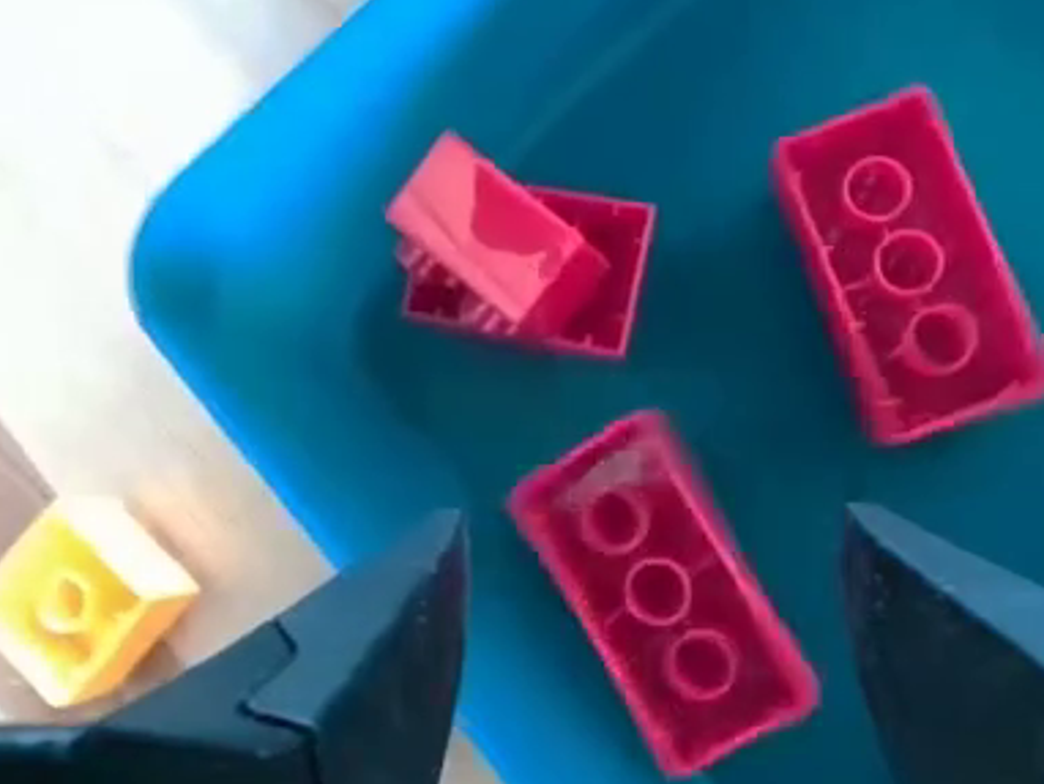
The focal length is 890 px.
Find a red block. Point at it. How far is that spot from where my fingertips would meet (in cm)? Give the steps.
Where the fingertips would meet: pixel (661, 544), depth ≈ 10.9 cm
Red block: pixel (619, 520), depth ≈ 18.3 cm
Ahead = object depth - fingertip depth = 18.3 - 10.9 = 7.4 cm
Right of the fingertips ≈ -0.1 cm
Down from the fingertips ≈ 0.8 cm
Distance = √(ahead² + right² + down²) = √(7.4² + (-0.1)² + 0.8²) = 7.4 cm
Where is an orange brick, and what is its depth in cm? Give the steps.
Pixel: (83, 594)
Edges: (21, 539), (141, 659)
Apparent size = √((141 - 21)² + (659 - 539)²) = 170 px
True size ≈ 3.8 cm
Depth = focal length · true size / apparent size = 890 · 3.8 / 170 = 19.9 cm
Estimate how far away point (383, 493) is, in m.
0.169
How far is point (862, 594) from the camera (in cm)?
9.6
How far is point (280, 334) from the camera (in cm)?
18.5
